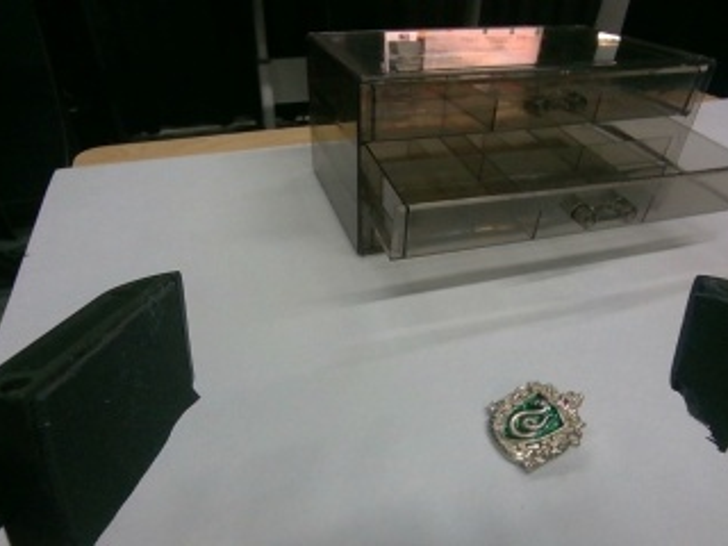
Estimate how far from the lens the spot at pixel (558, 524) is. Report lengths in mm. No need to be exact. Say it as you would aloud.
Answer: one hundred seventy-two millimetres
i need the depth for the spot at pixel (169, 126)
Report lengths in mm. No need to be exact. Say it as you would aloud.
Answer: two thousand twenty-one millimetres
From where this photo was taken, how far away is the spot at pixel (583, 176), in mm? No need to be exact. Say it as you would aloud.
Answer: three hundred twenty-two millimetres
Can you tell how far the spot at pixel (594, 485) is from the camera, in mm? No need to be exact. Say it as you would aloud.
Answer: one hundred eighty-four millimetres
